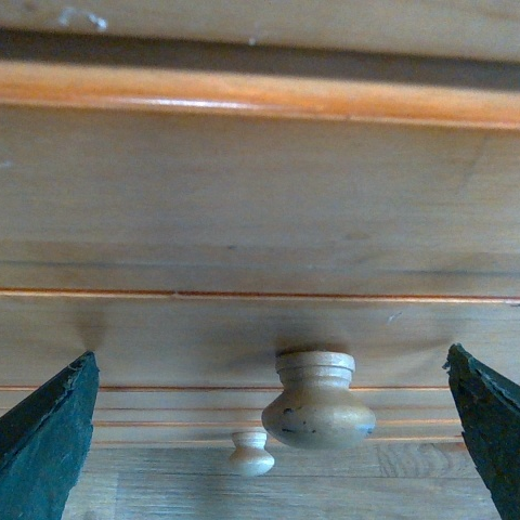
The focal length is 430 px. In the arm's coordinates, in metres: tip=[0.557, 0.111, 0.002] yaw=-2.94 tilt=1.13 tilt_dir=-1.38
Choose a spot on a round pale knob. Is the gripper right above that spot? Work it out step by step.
Round pale knob: pixel (249, 460)
Where the gripper would land: (264, 361)
Offset right in the picture ≈ 0.008 m (as if seen from straight overhead; perspective puts the point's pixel left of the landing spot)
Offset up in the picture ≈ 0.004 m
Picture right, in the arm's axes = (cos(yaw), sin(yaw)) = (cos(-2.94), sin(-2.94)) = (-0.980, -0.200)
Picture up, in the arm's axes = (-sin(yaw), cos(yaw)) = (0.200, -0.980)
Move = offset right * picture right + offset up * picture up = 0.008 * (-0.980, -0.200) + 0.004 * (0.200, -0.980) = (-0.007, -0.006) m
Target = tip + move = (0.557, 0.111) + (-0.007, -0.006) = (0.550, 0.105) m
Length of the move = sqrt((-0.007)^2 + (-0.006)^2) = 0.009 m
Lined up (within 0.02 m)? 0.009 < 0.02, so yes
